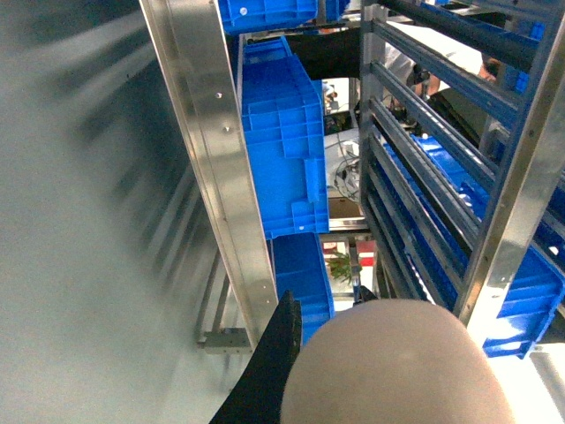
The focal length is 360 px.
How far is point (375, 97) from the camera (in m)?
1.521
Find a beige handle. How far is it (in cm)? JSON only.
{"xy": [397, 366], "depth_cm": 7.3}
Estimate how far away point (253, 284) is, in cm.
82.1
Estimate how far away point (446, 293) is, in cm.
112.7
